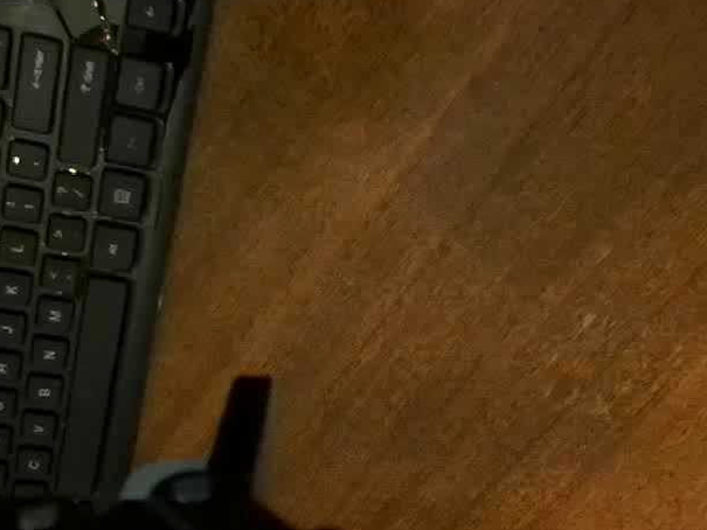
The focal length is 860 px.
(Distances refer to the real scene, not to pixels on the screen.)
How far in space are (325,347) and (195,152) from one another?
0.11 metres

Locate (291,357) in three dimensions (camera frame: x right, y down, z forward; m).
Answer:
(-0.031, 0.046, 0.419)

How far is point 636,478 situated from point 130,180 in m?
0.31

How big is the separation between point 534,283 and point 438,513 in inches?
5.34

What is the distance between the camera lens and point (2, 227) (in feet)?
1.20

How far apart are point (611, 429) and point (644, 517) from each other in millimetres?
62

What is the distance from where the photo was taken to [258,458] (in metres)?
0.13

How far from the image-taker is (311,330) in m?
0.42

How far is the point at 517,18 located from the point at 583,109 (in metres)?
0.05

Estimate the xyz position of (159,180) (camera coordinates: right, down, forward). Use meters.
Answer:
(-0.084, -0.036, 0.374)

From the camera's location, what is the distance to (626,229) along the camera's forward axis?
0.42m

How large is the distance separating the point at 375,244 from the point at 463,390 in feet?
0.30

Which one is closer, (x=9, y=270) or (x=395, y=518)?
(x=9, y=270)

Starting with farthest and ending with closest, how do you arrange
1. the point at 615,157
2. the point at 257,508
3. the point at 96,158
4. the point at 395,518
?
the point at 395,518
the point at 615,157
the point at 96,158
the point at 257,508

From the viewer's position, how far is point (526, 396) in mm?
441

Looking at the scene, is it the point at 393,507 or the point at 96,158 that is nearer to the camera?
the point at 96,158

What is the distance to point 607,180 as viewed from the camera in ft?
1.35

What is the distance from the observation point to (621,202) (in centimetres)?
41.6

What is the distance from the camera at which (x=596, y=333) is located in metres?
0.43

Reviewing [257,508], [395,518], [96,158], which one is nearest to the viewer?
[257,508]

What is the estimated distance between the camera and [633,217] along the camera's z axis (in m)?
0.42

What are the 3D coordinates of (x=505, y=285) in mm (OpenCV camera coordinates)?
(74, 10, 421)

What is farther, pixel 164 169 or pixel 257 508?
pixel 164 169
